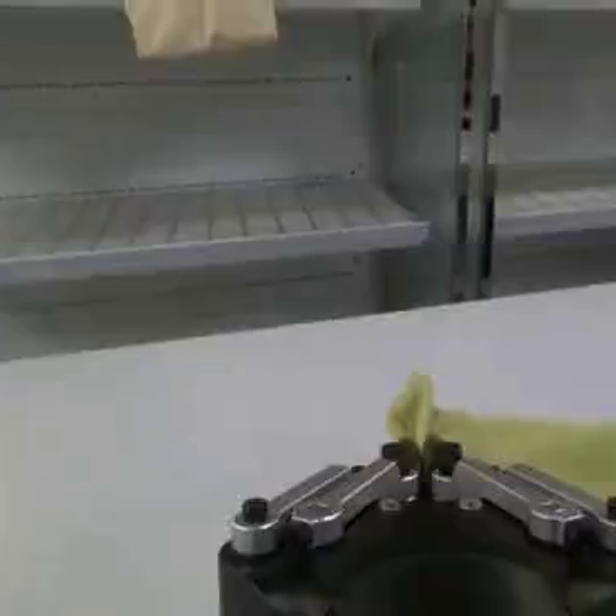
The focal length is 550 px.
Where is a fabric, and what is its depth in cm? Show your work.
Location: (163, 39)
Edges: (133, 28), (277, 28)
Apparent span = 277 - 133 = 144 px
Real span ≈ 18.6 cm
Distance = focal length * real span / apparent span = 550 * 18.6 / 144 = 71.0 cm
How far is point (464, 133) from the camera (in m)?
0.793
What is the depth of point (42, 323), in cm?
115.6
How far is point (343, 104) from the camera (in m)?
1.176
